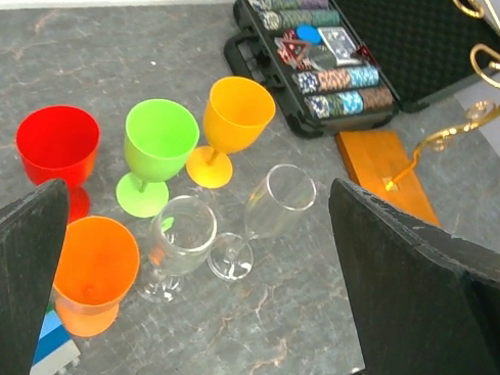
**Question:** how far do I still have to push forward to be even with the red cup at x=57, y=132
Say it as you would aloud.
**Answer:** twenty-five centimetres

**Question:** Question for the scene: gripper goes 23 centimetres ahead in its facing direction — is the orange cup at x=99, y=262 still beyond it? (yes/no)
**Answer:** no

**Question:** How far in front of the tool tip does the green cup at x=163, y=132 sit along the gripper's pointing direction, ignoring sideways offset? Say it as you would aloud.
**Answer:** twenty-eight centimetres

